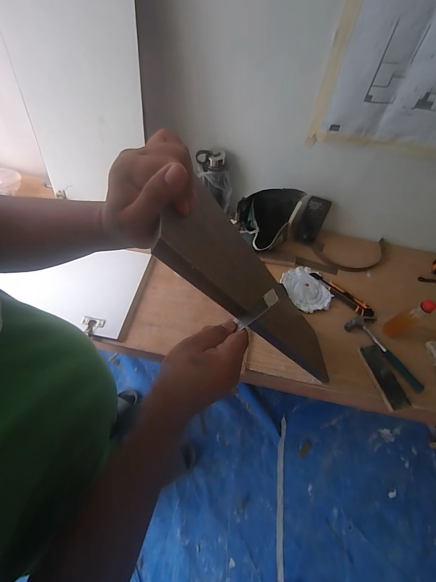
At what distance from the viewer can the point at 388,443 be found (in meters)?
1.198

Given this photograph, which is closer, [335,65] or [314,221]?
[335,65]

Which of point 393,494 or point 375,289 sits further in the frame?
point 393,494

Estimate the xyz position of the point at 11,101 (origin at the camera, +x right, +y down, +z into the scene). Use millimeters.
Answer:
(-782, -717, 997)

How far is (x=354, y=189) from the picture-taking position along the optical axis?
2.822 ft

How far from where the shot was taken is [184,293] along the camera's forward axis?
85.8 cm

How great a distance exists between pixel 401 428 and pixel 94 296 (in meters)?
1.437

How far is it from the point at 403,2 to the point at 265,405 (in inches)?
52.46

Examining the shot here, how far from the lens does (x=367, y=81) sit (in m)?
0.624

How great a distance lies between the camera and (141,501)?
297mm

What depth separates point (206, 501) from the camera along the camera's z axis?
1.052 m

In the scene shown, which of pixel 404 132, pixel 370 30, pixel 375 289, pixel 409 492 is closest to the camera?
pixel 370 30

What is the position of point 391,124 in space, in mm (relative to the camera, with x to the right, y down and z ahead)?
(454, -437, 691)

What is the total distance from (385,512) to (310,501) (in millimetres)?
303

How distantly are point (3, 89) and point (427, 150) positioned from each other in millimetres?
1429

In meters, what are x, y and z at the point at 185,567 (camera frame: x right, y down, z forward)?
(-0.116, 0.984, 0.938)

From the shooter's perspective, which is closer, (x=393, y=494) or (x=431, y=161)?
(x=431, y=161)

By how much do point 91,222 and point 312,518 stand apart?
1.311 m

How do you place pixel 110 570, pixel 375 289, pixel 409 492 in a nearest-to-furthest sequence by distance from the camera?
pixel 110 570 → pixel 375 289 → pixel 409 492

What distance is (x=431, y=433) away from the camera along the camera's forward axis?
1.190 metres

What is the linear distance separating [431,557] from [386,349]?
0.925 meters

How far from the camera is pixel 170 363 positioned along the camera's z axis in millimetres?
275

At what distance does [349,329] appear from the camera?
0.803m
